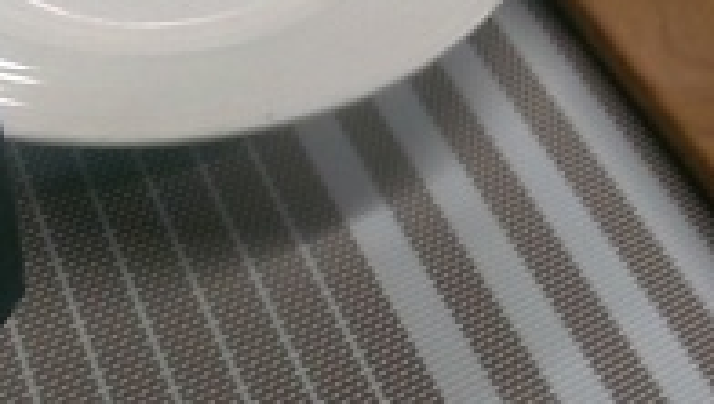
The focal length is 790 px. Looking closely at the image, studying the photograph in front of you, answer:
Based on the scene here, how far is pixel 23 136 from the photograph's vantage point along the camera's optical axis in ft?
0.48

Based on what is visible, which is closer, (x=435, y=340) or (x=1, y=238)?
(x=1, y=238)

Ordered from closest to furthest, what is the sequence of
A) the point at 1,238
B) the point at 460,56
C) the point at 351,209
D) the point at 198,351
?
the point at 1,238 < the point at 198,351 < the point at 351,209 < the point at 460,56

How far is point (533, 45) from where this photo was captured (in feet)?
0.72

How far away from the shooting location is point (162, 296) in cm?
17.0

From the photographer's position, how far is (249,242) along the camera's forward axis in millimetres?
179

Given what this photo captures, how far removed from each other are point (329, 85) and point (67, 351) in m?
0.08

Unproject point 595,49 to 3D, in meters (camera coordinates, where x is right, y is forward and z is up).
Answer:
(0.065, 0.217, 0.042)

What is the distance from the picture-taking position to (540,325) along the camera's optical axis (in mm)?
179

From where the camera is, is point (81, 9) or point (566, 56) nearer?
point (81, 9)

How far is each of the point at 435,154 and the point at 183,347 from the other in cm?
7.7

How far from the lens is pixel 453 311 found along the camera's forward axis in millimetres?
178

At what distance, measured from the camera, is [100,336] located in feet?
0.54

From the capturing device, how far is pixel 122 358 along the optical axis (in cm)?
16.3

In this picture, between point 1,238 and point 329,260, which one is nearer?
point 1,238

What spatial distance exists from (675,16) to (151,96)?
0.15 m

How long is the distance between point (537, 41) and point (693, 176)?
0.182 feet

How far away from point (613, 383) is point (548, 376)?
0.01 meters

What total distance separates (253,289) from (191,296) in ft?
0.04

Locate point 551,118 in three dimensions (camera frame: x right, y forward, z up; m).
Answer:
(0.051, 0.208, 0.022)

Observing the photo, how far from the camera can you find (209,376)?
163mm

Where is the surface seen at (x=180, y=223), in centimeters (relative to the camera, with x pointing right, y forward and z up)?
(-4.0, 18.0, -0.5)

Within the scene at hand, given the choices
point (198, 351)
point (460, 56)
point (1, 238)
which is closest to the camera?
point (1, 238)
